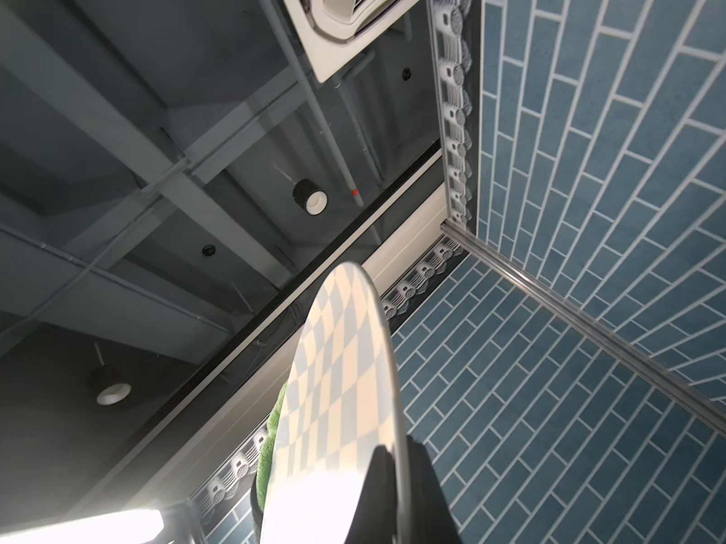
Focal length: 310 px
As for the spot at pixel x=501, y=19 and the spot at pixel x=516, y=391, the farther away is the spot at pixel x=516, y=391.
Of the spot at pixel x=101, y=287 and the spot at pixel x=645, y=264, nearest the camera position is the spot at pixel x=645, y=264.
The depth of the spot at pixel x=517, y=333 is 73.0 cm.
